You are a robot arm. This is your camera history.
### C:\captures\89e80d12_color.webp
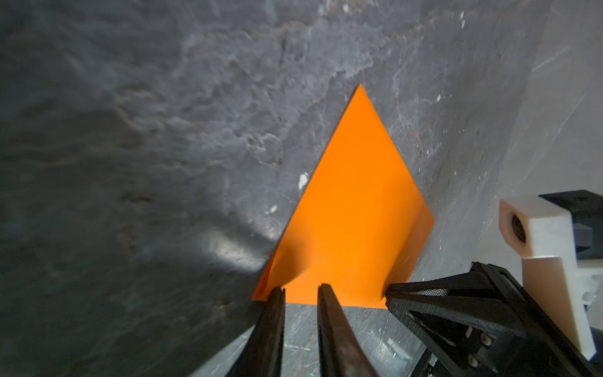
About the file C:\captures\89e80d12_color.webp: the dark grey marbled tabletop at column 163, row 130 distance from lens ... 0.053 m
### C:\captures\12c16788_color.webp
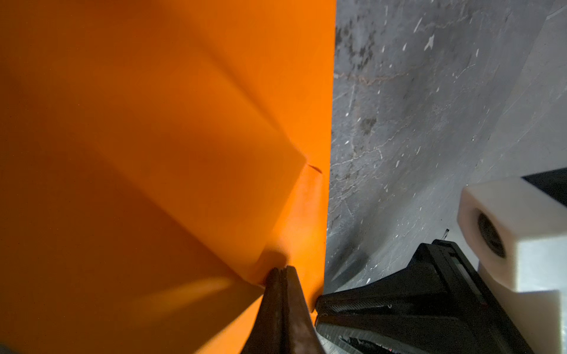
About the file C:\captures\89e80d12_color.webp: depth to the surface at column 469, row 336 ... 0.159 m
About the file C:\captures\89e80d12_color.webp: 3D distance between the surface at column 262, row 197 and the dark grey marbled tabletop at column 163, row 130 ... 0.036 m
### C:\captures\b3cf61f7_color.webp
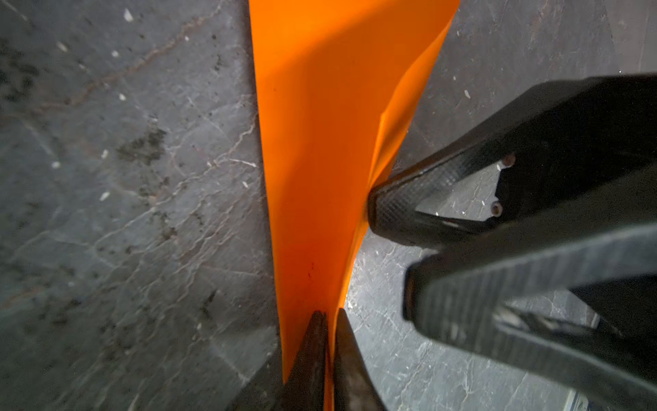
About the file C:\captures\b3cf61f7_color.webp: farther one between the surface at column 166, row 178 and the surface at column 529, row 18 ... the surface at column 529, row 18
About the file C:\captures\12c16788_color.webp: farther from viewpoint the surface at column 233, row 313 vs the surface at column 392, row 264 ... the surface at column 392, row 264
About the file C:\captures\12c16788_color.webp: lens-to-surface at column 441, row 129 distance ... 0.187 m
